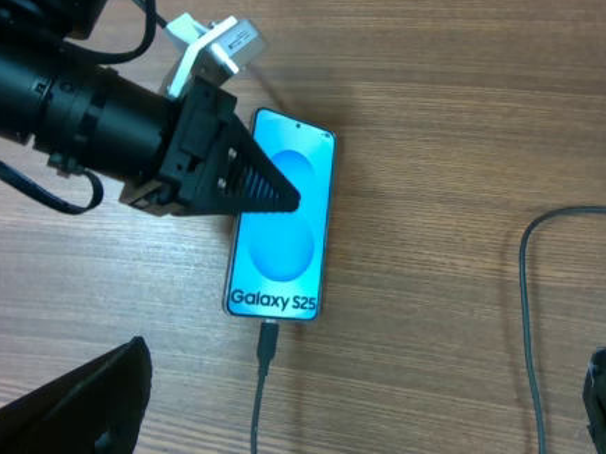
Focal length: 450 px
Left of the end effector or right of it, where's the phone near column 276, row 272?
Answer: Left, I think.
The phone near column 276, row 272: still ahead of the fingertips after they advance 81mm in the direction they face? Answer yes or no.
Answer: yes
